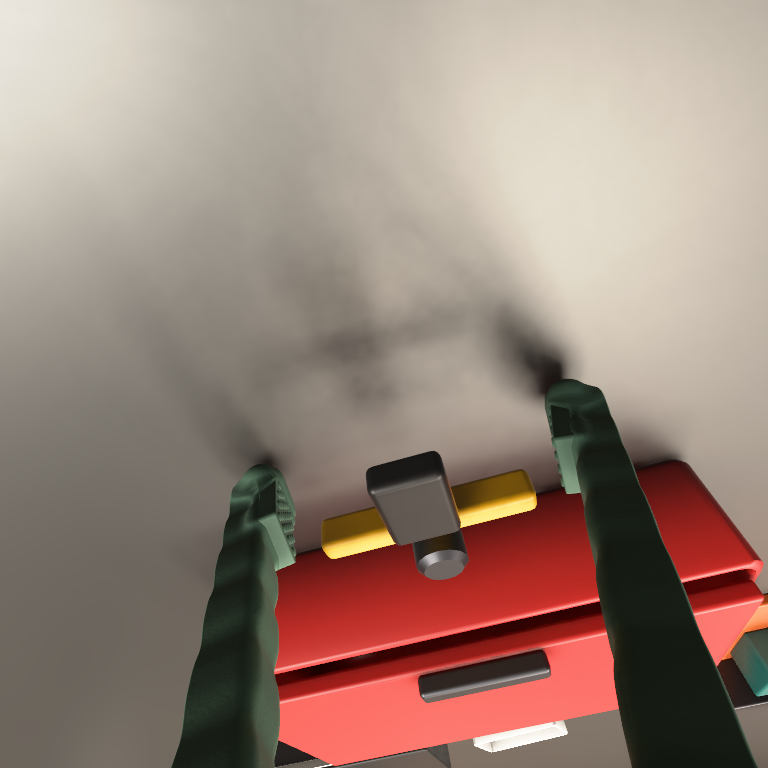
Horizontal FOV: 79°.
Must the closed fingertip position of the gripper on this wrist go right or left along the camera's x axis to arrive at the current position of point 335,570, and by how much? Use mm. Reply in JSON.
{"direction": "left", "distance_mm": 33}

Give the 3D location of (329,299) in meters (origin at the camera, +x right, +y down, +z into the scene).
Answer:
(-0.015, -0.024, 0.131)

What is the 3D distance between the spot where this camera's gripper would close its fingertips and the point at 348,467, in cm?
2.9

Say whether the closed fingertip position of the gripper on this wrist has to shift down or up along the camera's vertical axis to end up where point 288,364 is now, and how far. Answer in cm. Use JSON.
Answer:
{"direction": "up", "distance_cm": 3.1}

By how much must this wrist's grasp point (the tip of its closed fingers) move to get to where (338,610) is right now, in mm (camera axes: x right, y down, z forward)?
(-30, 69, 22)

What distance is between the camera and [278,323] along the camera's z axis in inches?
5.30

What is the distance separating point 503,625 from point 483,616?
0.141m

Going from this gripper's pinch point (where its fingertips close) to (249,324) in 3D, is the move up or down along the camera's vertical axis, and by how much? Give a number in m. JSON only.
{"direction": "up", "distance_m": 0.043}

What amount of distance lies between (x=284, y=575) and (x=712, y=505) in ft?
0.597

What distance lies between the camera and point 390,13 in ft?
0.296

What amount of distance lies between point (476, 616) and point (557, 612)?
148mm

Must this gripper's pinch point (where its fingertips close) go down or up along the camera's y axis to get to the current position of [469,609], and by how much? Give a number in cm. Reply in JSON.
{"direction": "down", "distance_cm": 6.2}

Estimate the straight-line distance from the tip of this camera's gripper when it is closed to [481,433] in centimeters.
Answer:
2.8

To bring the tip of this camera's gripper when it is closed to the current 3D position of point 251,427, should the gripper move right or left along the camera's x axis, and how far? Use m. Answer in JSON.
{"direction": "left", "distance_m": 0.058}

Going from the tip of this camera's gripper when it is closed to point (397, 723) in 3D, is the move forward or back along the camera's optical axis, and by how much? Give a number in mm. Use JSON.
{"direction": "forward", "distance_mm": 52}

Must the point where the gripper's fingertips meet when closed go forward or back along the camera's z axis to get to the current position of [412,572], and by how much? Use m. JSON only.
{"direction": "forward", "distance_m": 0.025}

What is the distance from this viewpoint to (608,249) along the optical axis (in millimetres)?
131

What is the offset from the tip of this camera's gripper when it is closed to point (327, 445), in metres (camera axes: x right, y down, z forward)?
(-0.032, -0.002, 0.001)

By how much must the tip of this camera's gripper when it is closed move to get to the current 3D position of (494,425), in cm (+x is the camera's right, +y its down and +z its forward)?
(3.1, -1.0, 0.4)

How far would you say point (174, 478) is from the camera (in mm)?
175
